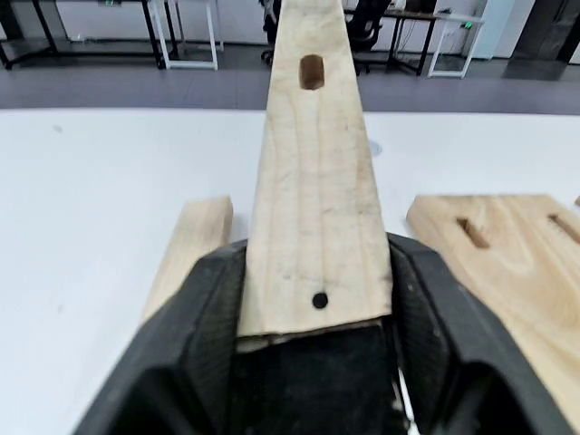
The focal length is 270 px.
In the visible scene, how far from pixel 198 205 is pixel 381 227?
0.696 feet

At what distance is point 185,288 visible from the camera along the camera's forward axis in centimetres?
6.2

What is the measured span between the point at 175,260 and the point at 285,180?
5.84 inches

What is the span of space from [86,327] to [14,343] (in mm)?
39

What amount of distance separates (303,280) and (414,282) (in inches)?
1.12

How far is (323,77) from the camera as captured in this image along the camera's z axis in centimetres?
11.4

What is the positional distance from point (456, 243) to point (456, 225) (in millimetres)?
24

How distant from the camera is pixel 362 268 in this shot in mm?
75

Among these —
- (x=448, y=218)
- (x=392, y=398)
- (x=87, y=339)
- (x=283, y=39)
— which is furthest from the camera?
(x=448, y=218)

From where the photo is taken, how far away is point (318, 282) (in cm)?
7.5

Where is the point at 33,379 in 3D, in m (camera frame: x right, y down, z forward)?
(-0.149, 0.082, 0.150)

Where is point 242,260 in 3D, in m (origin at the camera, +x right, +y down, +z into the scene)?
(-0.017, 0.008, 0.078)

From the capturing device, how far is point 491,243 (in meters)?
0.224

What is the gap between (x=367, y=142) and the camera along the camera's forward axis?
0.097 meters

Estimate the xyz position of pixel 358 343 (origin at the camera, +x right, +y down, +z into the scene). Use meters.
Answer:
(0.014, 0.029, 0.070)

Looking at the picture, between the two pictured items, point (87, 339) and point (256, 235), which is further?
point (87, 339)

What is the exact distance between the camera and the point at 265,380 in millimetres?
68

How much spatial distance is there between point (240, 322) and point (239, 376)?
1.3 cm

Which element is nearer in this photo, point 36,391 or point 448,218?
point 36,391

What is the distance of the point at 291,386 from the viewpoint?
0.067 metres

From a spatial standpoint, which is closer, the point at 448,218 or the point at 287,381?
the point at 287,381

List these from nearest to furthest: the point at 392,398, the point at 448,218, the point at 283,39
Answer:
the point at 392,398 → the point at 283,39 → the point at 448,218

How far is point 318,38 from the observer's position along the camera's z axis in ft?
0.399
